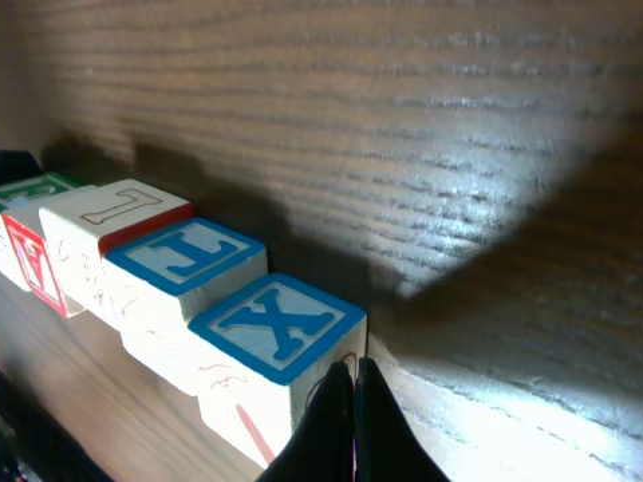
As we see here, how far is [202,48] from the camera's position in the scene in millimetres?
103

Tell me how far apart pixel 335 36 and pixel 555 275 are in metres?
0.06

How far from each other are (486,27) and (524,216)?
30 millimetres

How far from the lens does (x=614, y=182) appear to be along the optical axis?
0.199ft

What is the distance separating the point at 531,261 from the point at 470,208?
1.4 cm

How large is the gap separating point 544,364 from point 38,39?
0.587 ft

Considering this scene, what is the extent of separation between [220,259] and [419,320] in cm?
5.0

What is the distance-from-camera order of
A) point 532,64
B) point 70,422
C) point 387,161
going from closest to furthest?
1. point 532,64
2. point 387,161
3. point 70,422

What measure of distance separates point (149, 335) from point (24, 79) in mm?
125

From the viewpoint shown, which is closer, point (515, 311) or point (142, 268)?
point (515, 311)

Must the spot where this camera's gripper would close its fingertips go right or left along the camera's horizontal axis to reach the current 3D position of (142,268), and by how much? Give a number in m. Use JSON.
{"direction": "left", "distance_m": 0.046}

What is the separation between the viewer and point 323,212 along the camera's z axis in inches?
3.87

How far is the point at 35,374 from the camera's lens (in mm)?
365

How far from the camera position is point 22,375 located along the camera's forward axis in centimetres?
40.6

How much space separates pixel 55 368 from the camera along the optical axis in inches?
12.46

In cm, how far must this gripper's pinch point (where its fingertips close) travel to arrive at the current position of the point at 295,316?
2.1

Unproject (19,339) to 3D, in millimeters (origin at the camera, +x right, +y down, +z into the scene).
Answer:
(-236, 77, 352)

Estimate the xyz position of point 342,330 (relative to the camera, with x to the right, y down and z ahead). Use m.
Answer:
(0.005, 0.020, 0.096)

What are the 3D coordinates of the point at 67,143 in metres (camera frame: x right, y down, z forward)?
(-0.094, -0.036, 0.166)

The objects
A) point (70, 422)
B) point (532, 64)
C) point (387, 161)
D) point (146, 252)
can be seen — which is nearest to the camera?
point (532, 64)

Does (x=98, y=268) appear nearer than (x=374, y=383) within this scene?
No

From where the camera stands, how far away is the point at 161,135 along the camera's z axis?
0.13 metres

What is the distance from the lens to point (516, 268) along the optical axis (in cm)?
7.5

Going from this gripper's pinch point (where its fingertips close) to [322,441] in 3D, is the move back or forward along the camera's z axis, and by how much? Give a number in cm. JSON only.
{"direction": "back", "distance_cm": 3.2}

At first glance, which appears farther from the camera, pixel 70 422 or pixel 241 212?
pixel 70 422

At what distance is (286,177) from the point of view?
0.10 metres

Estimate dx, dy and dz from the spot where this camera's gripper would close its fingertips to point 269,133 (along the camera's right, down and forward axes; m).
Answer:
(-0.017, -0.059, 0.005)
